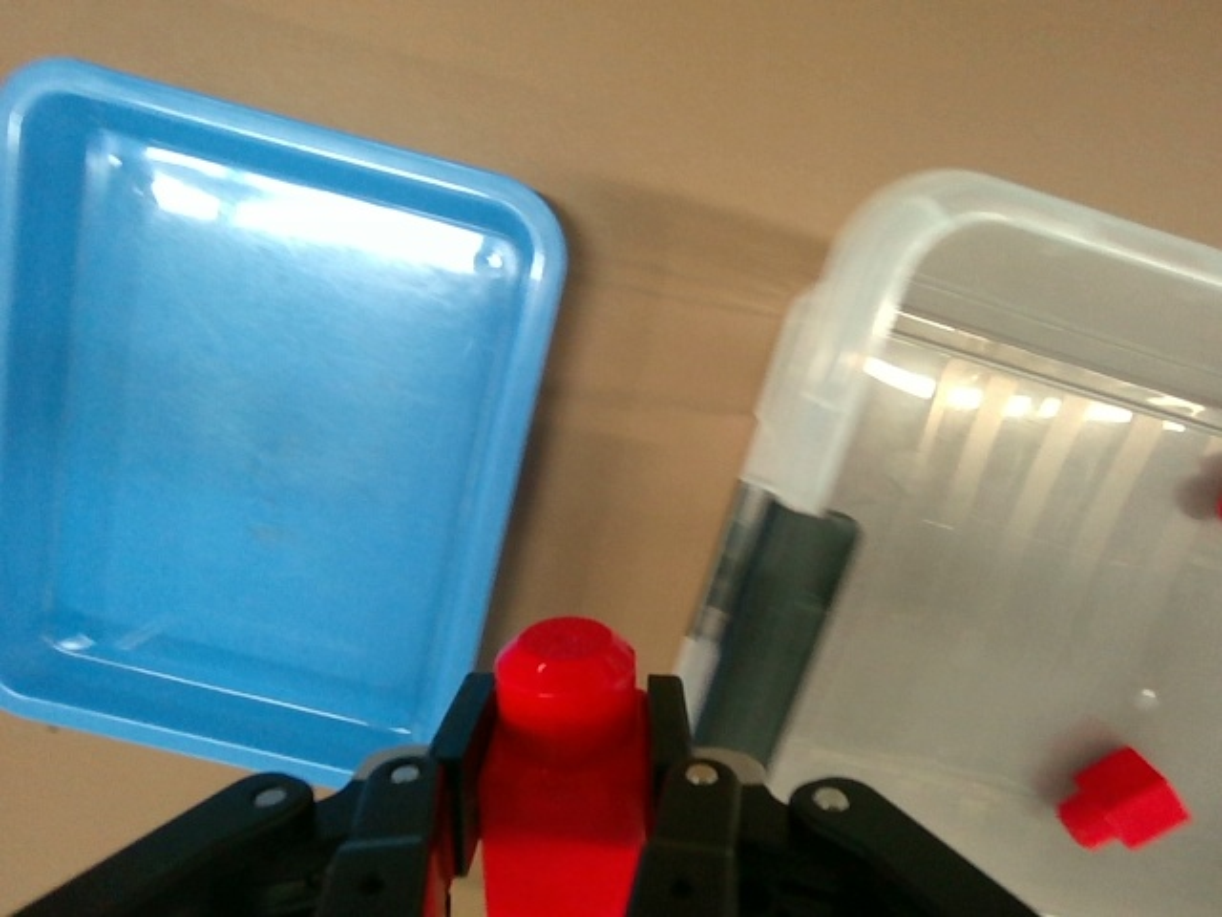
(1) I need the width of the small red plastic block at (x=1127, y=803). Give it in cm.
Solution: I'd put it at 5.8 centimeters.
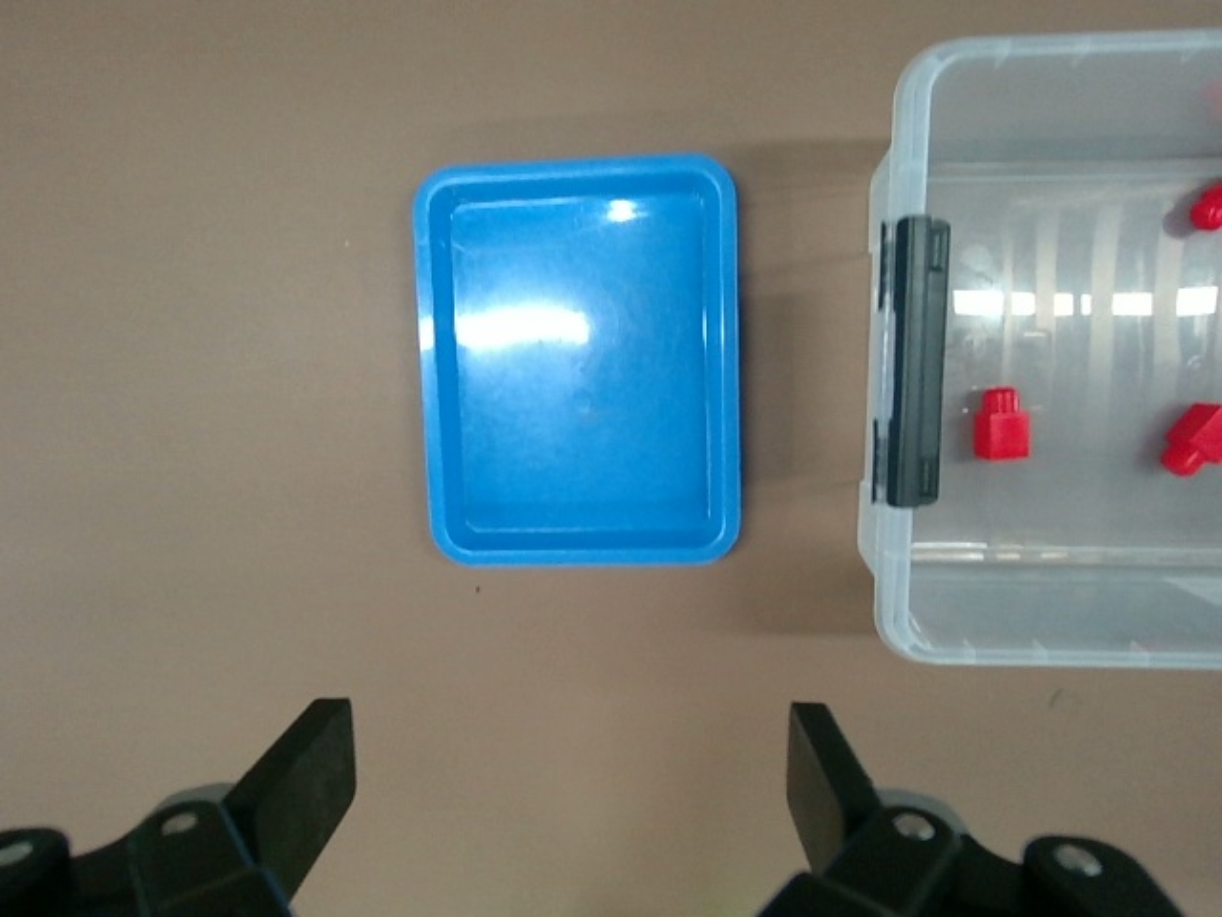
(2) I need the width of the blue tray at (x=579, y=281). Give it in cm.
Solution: I'd put it at 26.1 centimeters.
